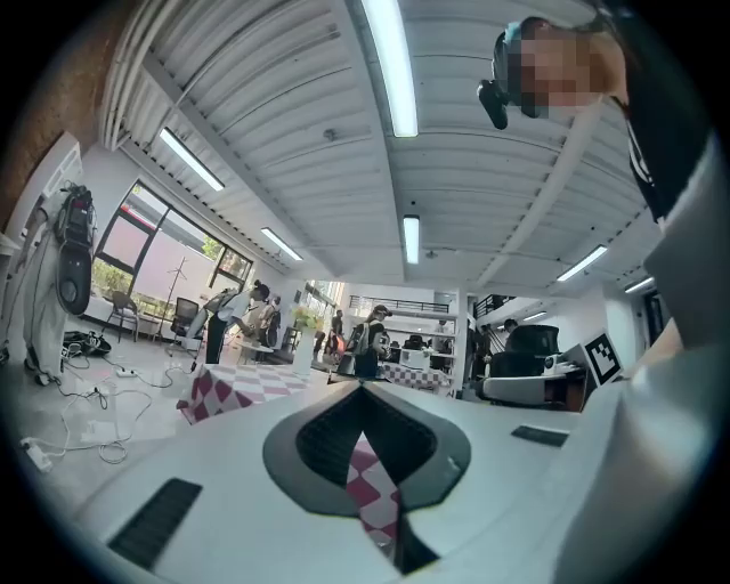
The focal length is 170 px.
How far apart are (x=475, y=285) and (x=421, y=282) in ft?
4.606

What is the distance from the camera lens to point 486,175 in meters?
1.527

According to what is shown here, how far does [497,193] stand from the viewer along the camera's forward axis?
1.692 meters

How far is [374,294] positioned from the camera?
572.0 cm

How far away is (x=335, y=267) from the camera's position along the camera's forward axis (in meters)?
4.804

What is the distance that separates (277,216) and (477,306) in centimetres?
727.4

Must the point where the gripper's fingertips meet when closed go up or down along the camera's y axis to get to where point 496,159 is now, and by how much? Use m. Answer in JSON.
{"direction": "up", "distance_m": 1.467}

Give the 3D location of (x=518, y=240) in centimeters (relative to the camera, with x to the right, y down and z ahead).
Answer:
(243.8, -80.2, 214.6)

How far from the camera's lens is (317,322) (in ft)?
2.735

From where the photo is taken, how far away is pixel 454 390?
10.416ft

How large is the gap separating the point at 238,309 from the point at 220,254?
293.6 centimetres

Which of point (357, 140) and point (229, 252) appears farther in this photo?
point (229, 252)

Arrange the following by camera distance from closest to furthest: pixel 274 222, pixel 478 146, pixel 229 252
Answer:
pixel 478 146 → pixel 274 222 → pixel 229 252

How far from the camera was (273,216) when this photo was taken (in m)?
2.686

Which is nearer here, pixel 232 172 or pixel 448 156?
pixel 448 156

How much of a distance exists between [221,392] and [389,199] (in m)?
2.305

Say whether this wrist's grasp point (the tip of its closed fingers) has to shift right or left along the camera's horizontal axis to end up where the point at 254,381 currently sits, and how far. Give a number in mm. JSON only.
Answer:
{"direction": "left", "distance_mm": 388}

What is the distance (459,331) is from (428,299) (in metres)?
1.733

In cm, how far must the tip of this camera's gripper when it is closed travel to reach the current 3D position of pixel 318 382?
73.0

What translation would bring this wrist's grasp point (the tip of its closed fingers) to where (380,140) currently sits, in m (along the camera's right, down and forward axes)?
(0.131, -1.451, 1.191)

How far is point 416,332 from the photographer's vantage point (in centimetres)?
398.4

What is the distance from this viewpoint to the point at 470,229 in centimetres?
245.3

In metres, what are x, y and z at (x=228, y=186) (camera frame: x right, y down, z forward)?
(-2.394, -1.821, 2.256)

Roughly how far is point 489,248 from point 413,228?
5.687ft

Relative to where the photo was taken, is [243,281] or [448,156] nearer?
[448,156]

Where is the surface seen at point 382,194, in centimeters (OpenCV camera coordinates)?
(23.9, -133.8, 220.5)

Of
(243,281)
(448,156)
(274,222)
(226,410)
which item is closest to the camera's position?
(226,410)
